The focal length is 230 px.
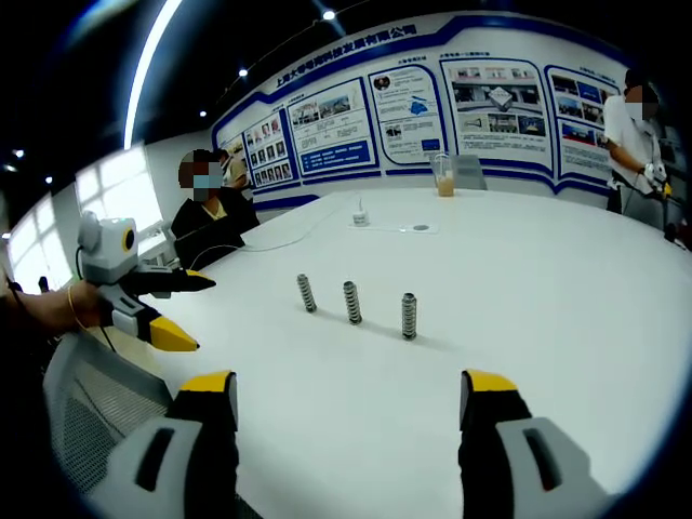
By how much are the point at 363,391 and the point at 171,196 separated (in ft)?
16.27

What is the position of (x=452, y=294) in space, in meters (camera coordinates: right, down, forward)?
(0.146, 0.039, 0.299)

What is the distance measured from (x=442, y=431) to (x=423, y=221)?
54.7cm

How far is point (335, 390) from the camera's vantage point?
0.20m

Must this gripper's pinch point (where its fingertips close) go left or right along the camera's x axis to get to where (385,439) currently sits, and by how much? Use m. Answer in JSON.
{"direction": "right", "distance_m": 0.025}

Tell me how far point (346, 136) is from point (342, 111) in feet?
1.02

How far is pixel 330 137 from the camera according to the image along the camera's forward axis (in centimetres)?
239.8

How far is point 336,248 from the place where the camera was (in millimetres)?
525

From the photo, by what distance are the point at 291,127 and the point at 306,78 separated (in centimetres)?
73.2

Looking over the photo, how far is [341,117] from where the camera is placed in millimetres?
2175

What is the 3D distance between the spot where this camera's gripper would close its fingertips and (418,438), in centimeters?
9.4

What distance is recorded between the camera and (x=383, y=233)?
1.841 ft

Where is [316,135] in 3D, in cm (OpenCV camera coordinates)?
(-41.9, -163.8, 247.0)

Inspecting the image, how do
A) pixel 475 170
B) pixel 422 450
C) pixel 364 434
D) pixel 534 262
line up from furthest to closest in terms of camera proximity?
pixel 475 170 > pixel 534 262 > pixel 364 434 > pixel 422 450

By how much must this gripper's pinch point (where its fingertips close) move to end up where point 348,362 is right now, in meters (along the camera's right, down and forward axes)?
(-0.005, 0.041, 0.105)

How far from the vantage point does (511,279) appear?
29.5cm

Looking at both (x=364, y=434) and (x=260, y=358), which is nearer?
(x=364, y=434)

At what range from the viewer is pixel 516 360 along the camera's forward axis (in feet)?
0.57

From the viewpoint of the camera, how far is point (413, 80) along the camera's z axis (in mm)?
1561

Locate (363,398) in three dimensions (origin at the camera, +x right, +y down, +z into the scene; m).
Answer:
(0.013, 0.123, 0.187)

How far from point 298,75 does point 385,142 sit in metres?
1.54

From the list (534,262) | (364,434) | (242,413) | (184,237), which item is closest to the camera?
(364,434)

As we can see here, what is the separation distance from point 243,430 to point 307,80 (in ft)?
10.36

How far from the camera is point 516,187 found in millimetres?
1599

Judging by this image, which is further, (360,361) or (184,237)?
(184,237)

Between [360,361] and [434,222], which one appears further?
[434,222]

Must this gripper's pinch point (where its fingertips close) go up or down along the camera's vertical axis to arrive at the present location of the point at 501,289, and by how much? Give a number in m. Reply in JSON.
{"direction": "up", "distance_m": 0.029}
